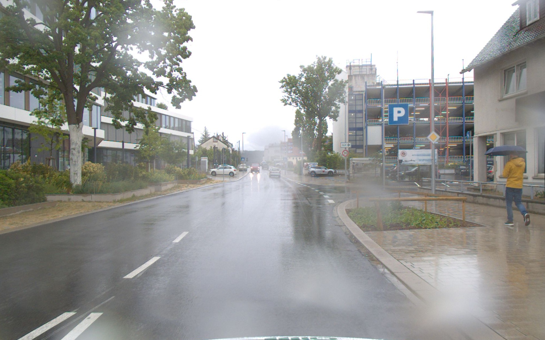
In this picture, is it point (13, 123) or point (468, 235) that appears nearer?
point (468, 235)

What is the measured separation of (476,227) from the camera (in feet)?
35.9

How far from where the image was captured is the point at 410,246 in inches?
347

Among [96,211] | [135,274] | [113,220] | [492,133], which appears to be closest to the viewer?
[135,274]

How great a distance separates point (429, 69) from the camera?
19.8 m

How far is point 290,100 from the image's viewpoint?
255 ft

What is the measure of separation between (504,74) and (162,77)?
1696cm

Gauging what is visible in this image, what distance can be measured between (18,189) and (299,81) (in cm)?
6188

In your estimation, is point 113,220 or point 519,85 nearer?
point 113,220

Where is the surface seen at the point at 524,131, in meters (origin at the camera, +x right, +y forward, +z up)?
(11.20, 20.78, 1.54)

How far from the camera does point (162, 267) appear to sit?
23.3ft

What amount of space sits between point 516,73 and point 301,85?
53.8 meters

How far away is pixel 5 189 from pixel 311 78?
60.5m

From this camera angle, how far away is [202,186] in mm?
36343

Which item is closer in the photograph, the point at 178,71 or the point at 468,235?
the point at 468,235

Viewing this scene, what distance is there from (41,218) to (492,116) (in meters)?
20.8

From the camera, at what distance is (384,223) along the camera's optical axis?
11343 mm

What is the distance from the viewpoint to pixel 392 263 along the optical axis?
24.2 feet

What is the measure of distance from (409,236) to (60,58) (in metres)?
16.6

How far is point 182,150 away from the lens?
71090 millimetres

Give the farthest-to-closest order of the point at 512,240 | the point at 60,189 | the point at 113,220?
the point at 60,189, the point at 113,220, the point at 512,240

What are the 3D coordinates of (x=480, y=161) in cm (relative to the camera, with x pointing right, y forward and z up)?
(1096, 2463, 27)

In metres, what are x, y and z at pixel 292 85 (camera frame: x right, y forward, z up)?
(2.50, 73.48, 12.48)
